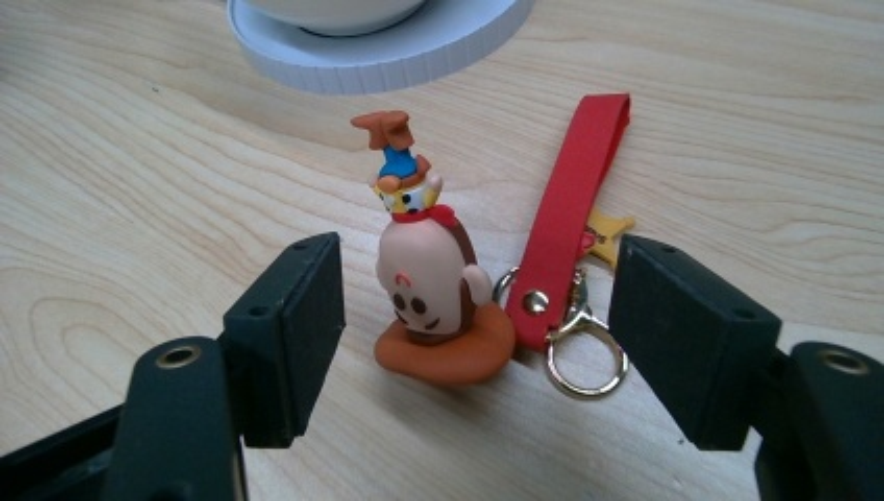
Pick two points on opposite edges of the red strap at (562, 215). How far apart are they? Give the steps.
True size ≈ 1.5 cm
Edges: (540, 208), (585, 223)
Size in the image = √((585 − 540)² + (223 − 208)²) = 47 px
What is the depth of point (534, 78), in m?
0.204
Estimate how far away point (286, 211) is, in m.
0.179
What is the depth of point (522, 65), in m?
0.209
